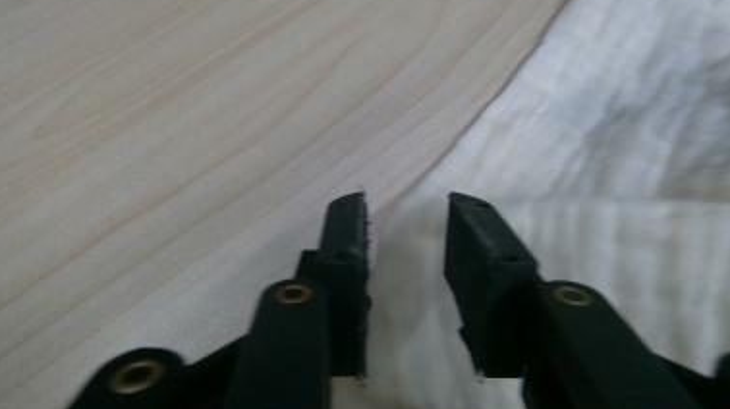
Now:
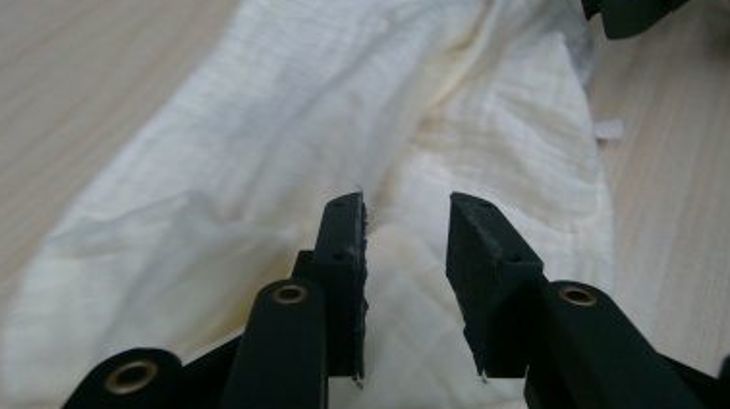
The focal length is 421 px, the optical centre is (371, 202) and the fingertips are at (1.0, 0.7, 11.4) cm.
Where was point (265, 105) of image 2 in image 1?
[630, 98]
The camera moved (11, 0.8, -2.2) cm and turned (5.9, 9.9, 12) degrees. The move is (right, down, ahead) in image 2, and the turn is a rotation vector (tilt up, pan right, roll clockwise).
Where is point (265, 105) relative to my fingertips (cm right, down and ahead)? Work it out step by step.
Match in image 1: (630, 98)
Lens distortion: small
With the camera's turn undone = (630, 98) rotated by (-5.9, -9.9, -12) degrees = (515, 110)
Shift in x = 515 - 265 = 250 px
Pixels from centre = 515 - 371 = 144 px
Depth = (focal length * move right - pixels from centre * move ahead) / shift = (421 * 11 - 144 * (-2.2)) / 250 = (4631 - (-316.8)) / 250 = 4947.8 / 250 = 19.8 cm
Right of the camera = (x - centre x) * depth / focal length = (265 - 371) * 19.8 / 421 = -5.0 cm
Down from the camera = (y - centre y) * depth / focal length = (105 - 202) * 19.8 / 421 = -4.6 cm
Offset = (right, down, depth) - fingertips = (-5.0, -4.6, 19.8) - (1.0, 0.7, 11.4) = (-6.0, -5.3, 8.4) cm
Between the fingers? no
